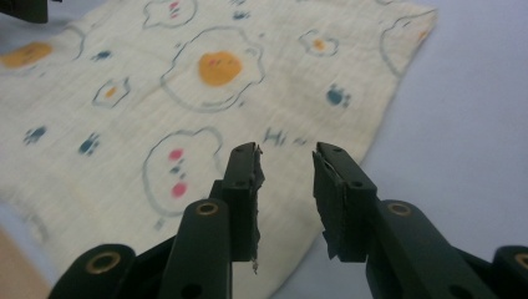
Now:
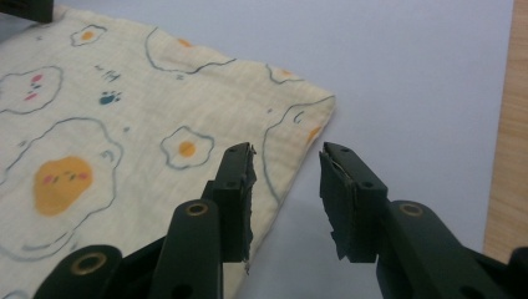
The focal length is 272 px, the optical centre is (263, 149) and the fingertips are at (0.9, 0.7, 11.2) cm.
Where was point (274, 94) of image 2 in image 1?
[382, 11]
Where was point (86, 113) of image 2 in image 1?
[224, 26]
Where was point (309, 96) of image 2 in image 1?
[414, 10]
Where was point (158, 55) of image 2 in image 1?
out of view
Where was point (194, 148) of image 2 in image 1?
[324, 45]
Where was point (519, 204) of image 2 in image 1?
out of view
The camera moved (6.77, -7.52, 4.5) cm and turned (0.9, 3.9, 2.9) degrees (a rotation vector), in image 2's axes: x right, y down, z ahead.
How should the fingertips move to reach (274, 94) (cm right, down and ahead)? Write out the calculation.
In image 1: (382, 11)
Lens distortion: small
Corrected for the turn = (382, 11) rotated by (-0.9, -3.9, -2.9) degrees = (353, 15)
Disparity in x = 353 - 274 = 79 px
Pixels from centre = 353 - 263 = 90 px
Depth = (focal length · move right - pixels from centre · move ahead) / disparity = (272 · 6.77 - 90 · 4.5) / 79 = (1841.44 - 405) / 79 = 1436.44 / 79 = 18.2 cm
Right of the camera = (x - centre x) · depth / focal length = (274 - 263) · 18.2 / 272 = 0.7 cm
Down from the camera = (y - centre y) · depth / focal length = (94 - 149) · 18.2 / 272 = -3.7 cm
From the fingertips = (right, down, depth) - fingertips = (0.7, -3.7, 18.2) - (0.9, 0.7, 11.2) = (-0.2, -4.4, 7.0) cm
If I closed now, would that point be between the fingertips? no
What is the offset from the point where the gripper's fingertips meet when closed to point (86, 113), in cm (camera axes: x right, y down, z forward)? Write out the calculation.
In image 1: (224, 26)
Lens distortion: small
Corrected for the turn = (224, 26) rotated by (-0.9, -3.9, -2.9) degrees = (199, 32)
Disparity in x = 199 - 86 = 113 px
Pixels from centre = 199 - 263 = -64 px
Depth = (focal length · move right - pixels from centre · move ahead) / disparity = (272 · 6.77 - (-64) · 4.5) / 113 = (1841.44 - (-288)) / 113 = 2129.44 / 113 = 18.8 cm
Right of the camera ≈ -12.4 cm
Down from the camera ≈ -2.5 cm
From the fingertips = (right, down, depth) - fingertips = (-12.4, -2.5, 18.8) - (0.9, 0.7, 11.2) = (-13.3, -3.2, 7.6) cm
If I closed now, would that point be between the fingertips? no
